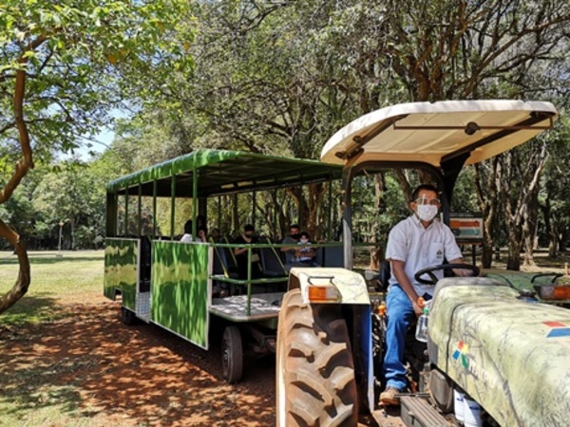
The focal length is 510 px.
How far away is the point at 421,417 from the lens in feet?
8.89

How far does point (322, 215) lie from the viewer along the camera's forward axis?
19.8 meters

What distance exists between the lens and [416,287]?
3.68 meters

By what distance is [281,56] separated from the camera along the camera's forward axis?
33.2 ft

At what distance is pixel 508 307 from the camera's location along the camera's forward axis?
2.44 m

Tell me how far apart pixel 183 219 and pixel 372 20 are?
48.4ft

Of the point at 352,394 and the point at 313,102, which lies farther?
the point at 313,102

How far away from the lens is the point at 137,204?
10375 mm

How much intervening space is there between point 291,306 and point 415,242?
1.07 meters

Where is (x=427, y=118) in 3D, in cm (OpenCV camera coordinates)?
(92, -62, 326)

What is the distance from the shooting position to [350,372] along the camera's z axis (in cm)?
297

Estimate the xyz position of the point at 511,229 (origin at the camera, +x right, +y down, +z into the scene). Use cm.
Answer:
(934, 65, 2083)

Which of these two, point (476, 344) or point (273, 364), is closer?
point (476, 344)

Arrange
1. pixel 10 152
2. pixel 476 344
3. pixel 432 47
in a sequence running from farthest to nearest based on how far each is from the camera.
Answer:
pixel 10 152 > pixel 432 47 > pixel 476 344

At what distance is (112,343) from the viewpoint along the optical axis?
26.9 feet

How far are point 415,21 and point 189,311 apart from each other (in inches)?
226

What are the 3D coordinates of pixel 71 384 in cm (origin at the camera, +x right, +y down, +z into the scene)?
(-253, 204, 600)

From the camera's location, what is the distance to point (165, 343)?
818 centimetres

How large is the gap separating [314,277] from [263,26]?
31.9ft

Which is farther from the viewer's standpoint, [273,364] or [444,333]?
[273,364]

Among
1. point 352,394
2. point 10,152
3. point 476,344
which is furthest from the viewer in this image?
point 10,152

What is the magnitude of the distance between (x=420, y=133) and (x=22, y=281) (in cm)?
785

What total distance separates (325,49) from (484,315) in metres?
6.45
